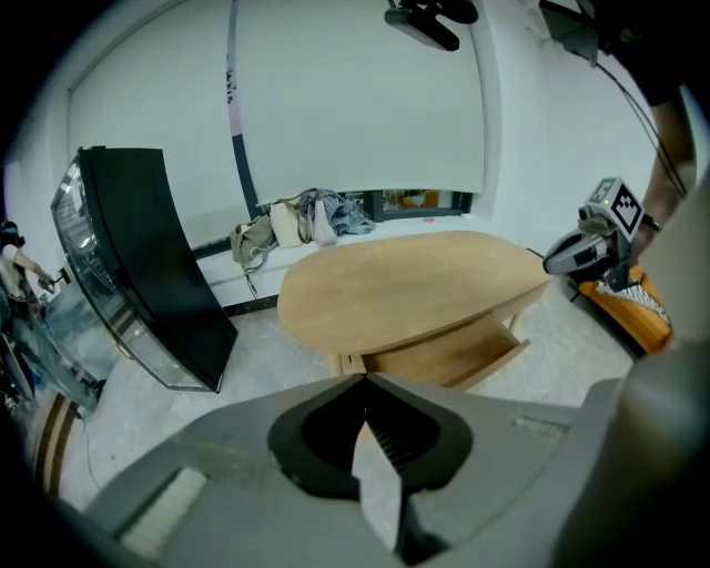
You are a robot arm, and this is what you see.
The estimated depth of the spot at (x=212, y=286) from the camera is 85 centimeters.
The estimated depth of the spot at (x=401, y=271) from the camera is 45 centimeters.
The estimated depth of the spot at (x=399, y=214) from the camera is 124 centimeters.
The estimated depth of the spot at (x=483, y=250) from the camera is 55 centimeters.
The estimated depth of the spot at (x=215, y=194) from the camera is 75 centimeters.
The estimated depth of the spot at (x=413, y=155) from the camera is 90 centimeters.
